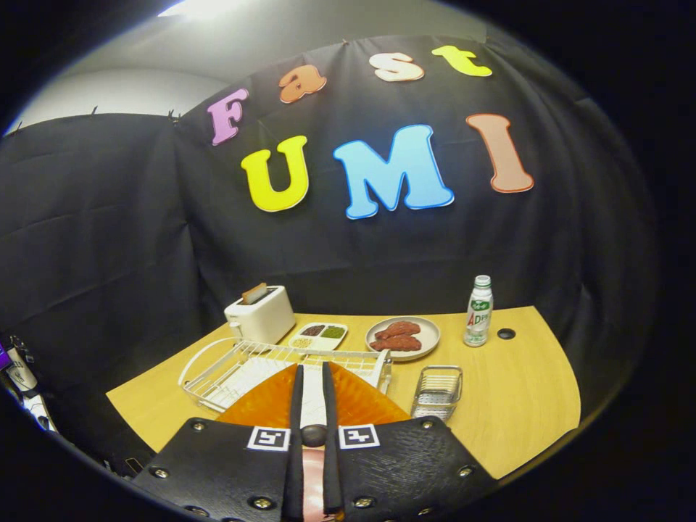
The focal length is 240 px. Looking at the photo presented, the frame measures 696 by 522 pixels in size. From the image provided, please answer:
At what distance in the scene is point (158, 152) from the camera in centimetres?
73.5

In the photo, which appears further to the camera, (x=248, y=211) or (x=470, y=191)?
(x=248, y=211)

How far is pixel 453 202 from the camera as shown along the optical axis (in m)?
0.63

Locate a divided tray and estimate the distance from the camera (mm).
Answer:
[319,335], 672 mm

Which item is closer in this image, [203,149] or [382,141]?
[382,141]

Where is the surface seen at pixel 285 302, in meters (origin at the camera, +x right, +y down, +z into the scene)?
(-0.205, 0.158, 0.755)

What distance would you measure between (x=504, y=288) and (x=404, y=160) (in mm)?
545

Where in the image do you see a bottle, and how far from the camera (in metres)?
(479, 311), 0.465 metres

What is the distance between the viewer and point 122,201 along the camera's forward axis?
1.978 feet

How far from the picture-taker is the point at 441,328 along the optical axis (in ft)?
2.05

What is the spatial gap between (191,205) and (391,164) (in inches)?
36.43

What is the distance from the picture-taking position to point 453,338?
0.56 m

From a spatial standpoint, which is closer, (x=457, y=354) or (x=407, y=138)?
(x=457, y=354)

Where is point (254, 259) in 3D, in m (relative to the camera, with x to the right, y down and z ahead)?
(-0.386, -0.011, 0.928)

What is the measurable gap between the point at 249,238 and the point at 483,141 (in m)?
0.95

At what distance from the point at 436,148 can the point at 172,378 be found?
1080 millimetres

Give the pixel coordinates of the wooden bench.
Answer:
(517, 391)

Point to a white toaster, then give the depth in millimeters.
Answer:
[261,314], 624 millimeters

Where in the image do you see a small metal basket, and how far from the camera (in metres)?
(437, 391), 0.355 metres

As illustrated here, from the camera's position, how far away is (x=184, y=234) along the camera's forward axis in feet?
2.99

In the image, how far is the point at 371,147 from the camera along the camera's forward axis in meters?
0.66

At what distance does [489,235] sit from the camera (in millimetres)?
617

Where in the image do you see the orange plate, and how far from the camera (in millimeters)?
[270, 402], 85 millimeters
